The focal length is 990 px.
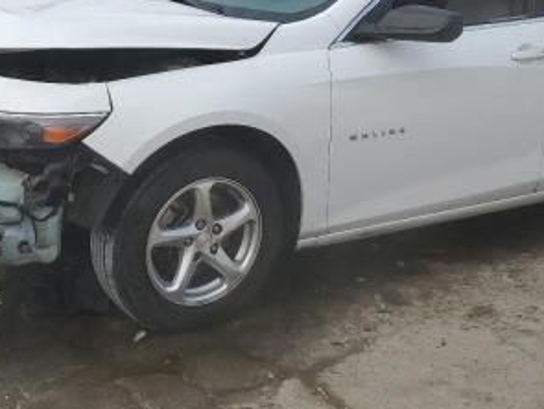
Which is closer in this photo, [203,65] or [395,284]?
[203,65]

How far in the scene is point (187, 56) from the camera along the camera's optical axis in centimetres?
355

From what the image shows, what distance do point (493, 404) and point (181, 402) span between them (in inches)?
41.3

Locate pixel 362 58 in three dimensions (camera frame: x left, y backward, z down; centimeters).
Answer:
(-35, -380, -57)

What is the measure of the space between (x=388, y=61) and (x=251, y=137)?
0.66 metres

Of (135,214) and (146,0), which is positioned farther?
(146,0)

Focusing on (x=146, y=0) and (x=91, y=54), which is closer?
(x=91, y=54)

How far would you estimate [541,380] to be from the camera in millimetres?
3600

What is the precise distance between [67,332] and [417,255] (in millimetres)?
1766

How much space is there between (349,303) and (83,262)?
3.67 feet

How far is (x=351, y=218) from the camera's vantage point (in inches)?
155

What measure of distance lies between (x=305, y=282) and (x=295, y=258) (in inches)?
10.5

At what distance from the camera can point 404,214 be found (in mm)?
4105

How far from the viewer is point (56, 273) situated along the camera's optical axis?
12.7 feet

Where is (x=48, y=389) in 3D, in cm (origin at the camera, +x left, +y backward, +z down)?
(74, -330, 61)

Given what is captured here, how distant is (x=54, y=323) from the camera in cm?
374

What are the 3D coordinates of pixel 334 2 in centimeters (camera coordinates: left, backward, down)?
(-25, -383, -79)

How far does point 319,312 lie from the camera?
13.1ft

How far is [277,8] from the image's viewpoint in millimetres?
3866

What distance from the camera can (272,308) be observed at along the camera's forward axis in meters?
4.01

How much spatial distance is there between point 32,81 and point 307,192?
1.12 meters
